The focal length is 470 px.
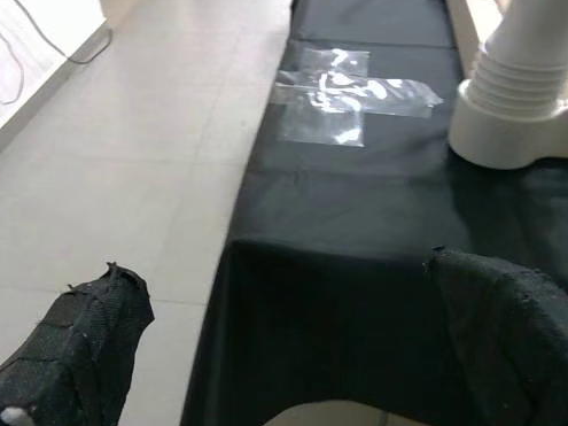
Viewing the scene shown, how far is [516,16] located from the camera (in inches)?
9.03

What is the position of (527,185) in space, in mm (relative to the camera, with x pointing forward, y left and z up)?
(258, -131, 15)

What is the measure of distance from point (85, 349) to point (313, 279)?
0.156 meters

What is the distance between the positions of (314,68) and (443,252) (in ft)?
0.938

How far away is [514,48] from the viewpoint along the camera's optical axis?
23.4 cm

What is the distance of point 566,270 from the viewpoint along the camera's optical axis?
0.213 m

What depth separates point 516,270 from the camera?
0.081m

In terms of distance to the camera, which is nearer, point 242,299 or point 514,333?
point 514,333

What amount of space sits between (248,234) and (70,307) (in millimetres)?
152

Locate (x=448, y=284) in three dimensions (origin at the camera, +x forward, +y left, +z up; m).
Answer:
(0.097, -0.034, -0.015)

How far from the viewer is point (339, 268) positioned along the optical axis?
21.6 centimetres

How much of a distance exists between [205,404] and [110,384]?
16.5 cm

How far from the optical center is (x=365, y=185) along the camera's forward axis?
25.8cm

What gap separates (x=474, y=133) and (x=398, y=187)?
0.056m

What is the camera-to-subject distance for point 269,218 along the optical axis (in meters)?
0.236

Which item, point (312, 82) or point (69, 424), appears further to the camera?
point (312, 82)

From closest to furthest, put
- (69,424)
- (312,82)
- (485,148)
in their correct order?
(69,424) < (485,148) < (312,82)

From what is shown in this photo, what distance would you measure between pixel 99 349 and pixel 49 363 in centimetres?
1.1

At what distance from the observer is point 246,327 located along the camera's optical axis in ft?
0.744

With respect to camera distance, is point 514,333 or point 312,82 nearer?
point 514,333

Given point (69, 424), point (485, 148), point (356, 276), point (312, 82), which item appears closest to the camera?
point (69, 424)

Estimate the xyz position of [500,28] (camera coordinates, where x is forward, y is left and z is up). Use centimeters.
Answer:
(24.0, -10.8, 9.2)

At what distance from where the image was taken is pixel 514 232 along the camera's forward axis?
0.756ft
